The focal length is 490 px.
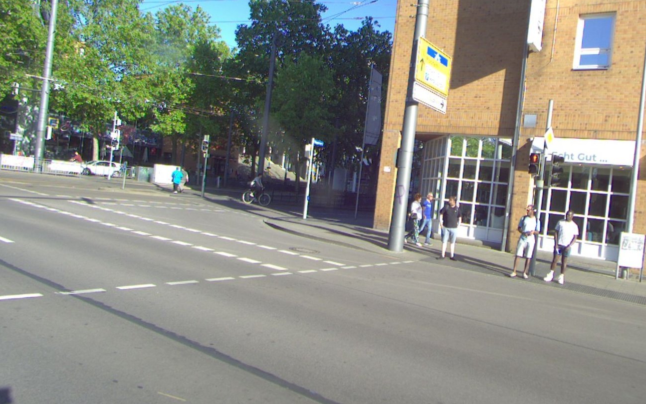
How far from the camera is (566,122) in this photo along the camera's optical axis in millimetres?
15237

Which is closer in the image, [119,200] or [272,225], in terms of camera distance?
[272,225]

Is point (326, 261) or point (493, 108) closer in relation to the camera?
point (326, 261)

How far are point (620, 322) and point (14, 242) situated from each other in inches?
411

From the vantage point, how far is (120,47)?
51.9 m

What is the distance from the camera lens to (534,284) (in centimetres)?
1128

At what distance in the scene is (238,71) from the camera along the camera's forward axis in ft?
168

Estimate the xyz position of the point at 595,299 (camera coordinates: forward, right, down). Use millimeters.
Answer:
(10127, 5963, 2048)

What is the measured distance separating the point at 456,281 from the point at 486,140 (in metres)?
8.31

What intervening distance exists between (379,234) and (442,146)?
426 centimetres

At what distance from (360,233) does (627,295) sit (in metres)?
9.09

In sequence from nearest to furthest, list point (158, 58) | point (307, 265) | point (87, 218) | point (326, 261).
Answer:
point (307, 265)
point (326, 261)
point (87, 218)
point (158, 58)

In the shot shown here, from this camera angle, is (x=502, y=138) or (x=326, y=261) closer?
(x=326, y=261)

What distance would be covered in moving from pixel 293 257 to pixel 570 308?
19.3 feet

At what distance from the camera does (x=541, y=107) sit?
15.8 meters

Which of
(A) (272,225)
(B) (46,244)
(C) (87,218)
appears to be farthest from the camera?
(A) (272,225)

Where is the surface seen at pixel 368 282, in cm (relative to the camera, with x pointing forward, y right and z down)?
(923, 88, 145)

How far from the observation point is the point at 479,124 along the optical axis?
17233 millimetres

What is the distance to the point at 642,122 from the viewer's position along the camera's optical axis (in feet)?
41.4

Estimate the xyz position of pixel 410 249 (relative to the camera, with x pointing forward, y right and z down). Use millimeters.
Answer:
(15224, 2759, 1416)

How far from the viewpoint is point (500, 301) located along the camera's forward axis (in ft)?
28.4

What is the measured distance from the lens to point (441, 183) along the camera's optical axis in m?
18.9

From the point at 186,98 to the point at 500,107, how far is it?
103ft
